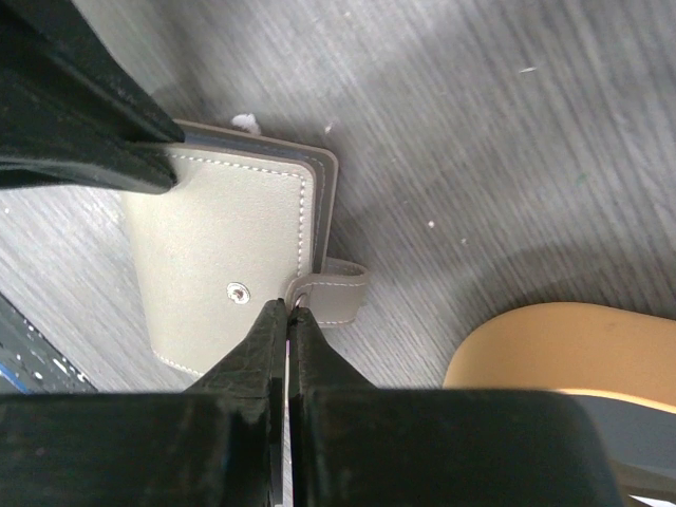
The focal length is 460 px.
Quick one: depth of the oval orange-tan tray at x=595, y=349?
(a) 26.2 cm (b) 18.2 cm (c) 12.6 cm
(c)
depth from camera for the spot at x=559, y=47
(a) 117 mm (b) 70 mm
(a)
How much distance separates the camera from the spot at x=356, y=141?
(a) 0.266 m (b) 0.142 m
(b)
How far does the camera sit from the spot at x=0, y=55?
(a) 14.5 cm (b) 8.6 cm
(b)
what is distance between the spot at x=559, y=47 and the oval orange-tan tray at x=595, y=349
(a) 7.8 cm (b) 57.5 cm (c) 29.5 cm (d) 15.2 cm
(a)
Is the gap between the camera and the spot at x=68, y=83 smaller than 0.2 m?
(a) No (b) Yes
(b)
